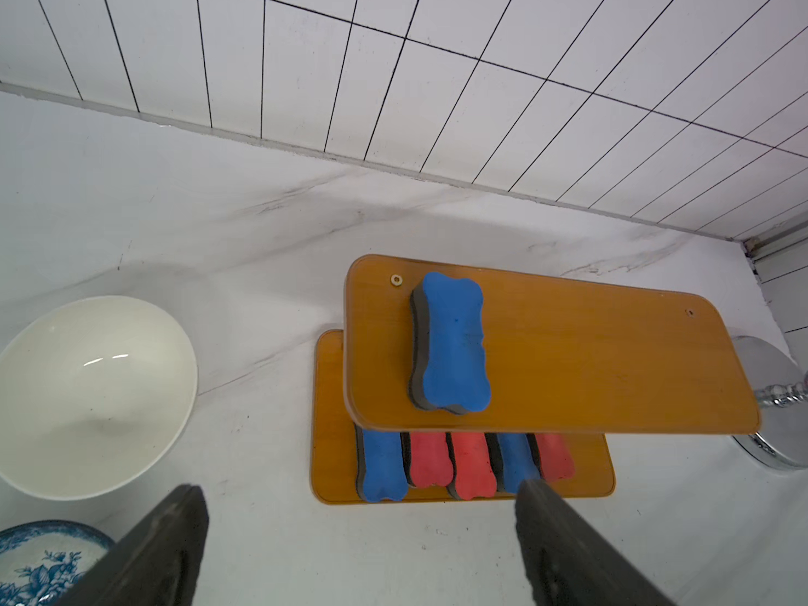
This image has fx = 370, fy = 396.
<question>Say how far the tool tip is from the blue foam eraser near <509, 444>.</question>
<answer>Approximately 26.9 centimetres</answer>
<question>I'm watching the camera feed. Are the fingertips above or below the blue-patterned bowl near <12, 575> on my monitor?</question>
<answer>Above</answer>
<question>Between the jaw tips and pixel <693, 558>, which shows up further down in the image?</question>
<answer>Pixel <693, 558></answer>
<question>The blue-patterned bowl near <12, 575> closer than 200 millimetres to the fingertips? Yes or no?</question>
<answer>No</answer>
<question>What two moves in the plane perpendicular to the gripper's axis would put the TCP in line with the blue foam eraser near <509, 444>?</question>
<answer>Right 13.5 centimetres and down 16.6 centimetres</answer>
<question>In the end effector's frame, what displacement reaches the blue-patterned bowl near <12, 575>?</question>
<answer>Left 20.2 centimetres, down 15.3 centimetres and forward 6.1 centimetres</answer>
